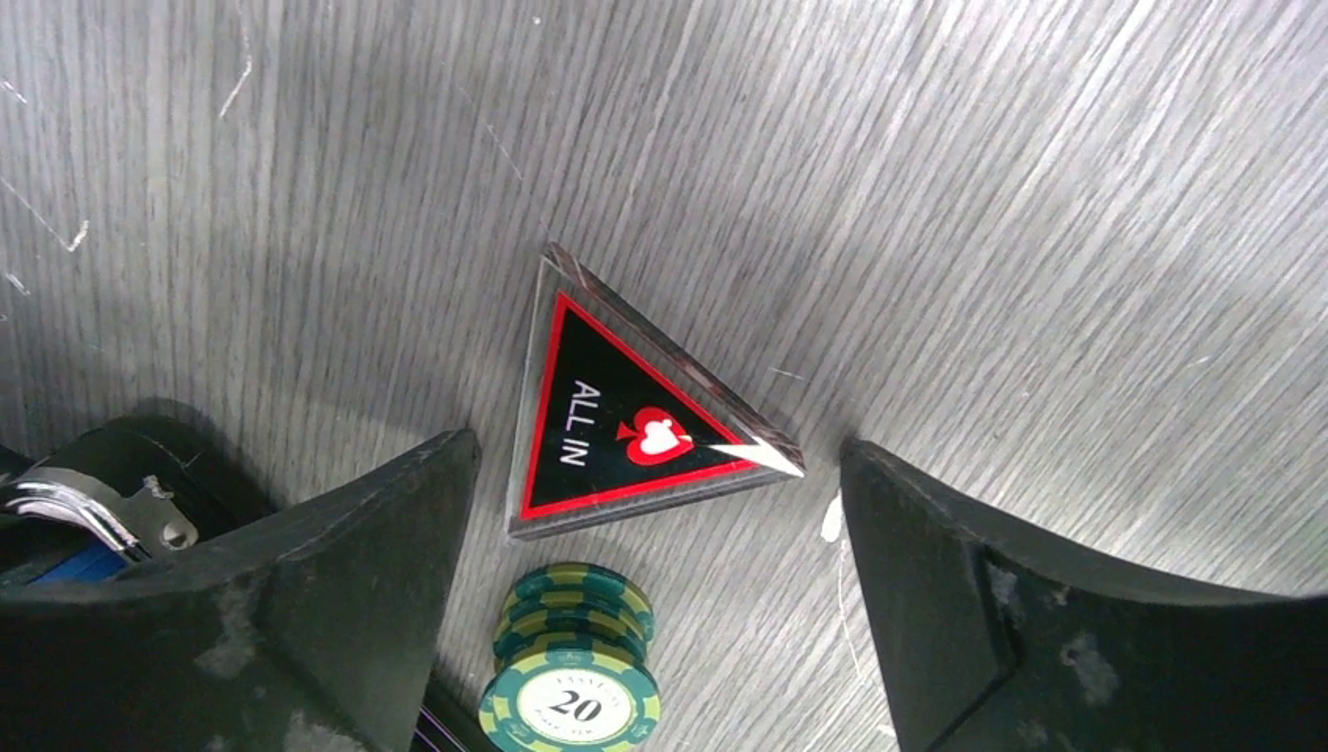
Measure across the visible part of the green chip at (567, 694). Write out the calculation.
Actual size: about 4.2 cm
Edge pixels: (484, 694), (658, 694)
Size in the image = 658 - 484 = 174 px
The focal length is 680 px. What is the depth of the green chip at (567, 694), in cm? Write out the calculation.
Depth = focal length * actual size / size in the image = 680 * 4.2 / 174 = 16.4 cm
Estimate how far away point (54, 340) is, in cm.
14.1
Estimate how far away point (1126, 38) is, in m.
0.11
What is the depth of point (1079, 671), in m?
0.06
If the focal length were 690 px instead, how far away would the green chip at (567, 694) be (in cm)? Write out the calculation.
Depth = focal length * actual size / size in the image = 690 * 4.2 / 174 = 16.7 cm
